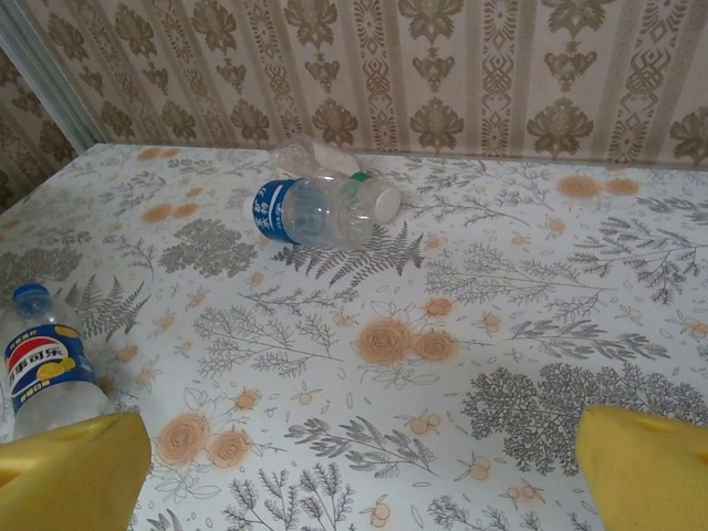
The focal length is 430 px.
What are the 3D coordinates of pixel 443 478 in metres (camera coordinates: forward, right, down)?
(0.275, 0.055, 0.137)

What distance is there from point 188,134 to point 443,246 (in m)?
0.51

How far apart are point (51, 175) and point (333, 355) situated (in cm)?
69.1

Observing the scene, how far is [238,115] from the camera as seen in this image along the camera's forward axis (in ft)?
2.12

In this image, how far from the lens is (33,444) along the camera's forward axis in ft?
0.24

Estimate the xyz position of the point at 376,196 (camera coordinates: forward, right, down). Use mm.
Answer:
(417, 19, -66)

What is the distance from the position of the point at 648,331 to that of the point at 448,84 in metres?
0.33

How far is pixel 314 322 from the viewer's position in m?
0.38

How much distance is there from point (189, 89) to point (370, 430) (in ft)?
1.87

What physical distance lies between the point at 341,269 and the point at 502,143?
26.7 cm

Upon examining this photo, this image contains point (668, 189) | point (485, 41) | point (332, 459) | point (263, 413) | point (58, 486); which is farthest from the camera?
point (485, 41)

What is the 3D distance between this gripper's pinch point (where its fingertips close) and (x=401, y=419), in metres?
0.23

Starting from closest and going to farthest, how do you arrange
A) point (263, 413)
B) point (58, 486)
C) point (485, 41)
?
point (58, 486)
point (263, 413)
point (485, 41)

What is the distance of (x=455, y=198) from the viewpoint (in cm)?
46.9

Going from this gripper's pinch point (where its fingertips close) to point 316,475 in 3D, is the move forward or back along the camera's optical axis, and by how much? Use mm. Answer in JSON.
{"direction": "forward", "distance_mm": 197}

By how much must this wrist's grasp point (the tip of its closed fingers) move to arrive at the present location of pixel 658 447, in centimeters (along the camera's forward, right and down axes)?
(-2.3, 4.9, -0.5)

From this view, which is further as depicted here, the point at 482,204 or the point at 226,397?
the point at 482,204

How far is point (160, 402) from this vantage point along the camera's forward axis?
354 millimetres

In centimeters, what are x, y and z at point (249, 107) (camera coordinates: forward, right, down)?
(62.7, -15.7, -22.9)

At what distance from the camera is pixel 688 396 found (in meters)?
0.28

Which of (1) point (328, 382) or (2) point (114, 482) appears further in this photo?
(1) point (328, 382)

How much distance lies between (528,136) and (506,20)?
132mm

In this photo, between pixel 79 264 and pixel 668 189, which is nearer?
pixel 668 189

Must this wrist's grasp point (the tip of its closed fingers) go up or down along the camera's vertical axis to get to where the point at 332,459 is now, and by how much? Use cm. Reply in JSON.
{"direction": "down", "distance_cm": 9.8}

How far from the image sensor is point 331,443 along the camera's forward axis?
30.4 centimetres

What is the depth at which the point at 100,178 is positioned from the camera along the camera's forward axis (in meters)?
0.65

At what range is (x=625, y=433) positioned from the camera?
0.08 m
